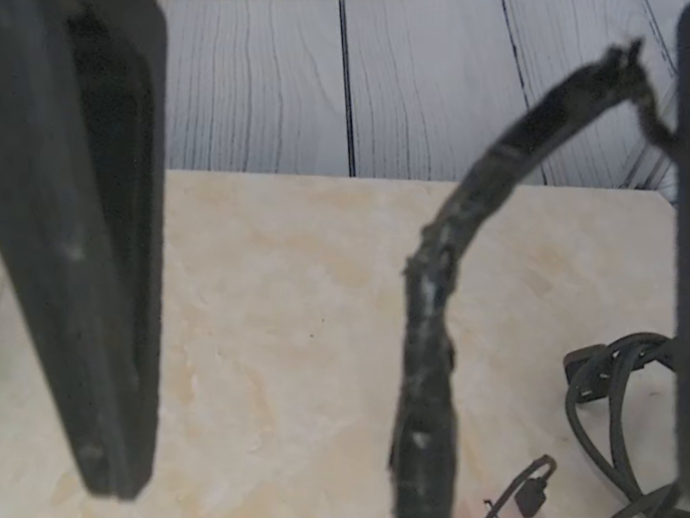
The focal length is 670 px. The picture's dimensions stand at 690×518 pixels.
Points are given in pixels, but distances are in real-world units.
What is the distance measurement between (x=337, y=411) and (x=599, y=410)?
200mm

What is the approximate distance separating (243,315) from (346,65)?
0.958ft

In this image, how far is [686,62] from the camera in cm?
12.0

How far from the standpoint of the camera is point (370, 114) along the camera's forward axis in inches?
28.46

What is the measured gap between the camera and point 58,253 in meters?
0.073

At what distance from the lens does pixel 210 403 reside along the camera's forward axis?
0.434 m

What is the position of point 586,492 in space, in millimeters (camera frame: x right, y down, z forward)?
(159, 147, 449)

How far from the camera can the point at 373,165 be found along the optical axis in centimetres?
75.0

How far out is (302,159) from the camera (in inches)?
28.66

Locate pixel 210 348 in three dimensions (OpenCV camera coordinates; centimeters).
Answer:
(-9.7, 6.2, 47.1)

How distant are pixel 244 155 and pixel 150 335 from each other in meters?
0.634

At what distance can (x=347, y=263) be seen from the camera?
58.0cm

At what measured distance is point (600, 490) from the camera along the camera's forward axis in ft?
1.483

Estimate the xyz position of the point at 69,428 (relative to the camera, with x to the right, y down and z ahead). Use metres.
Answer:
(-0.036, 0.021, 0.083)

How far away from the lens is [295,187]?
2.139 ft
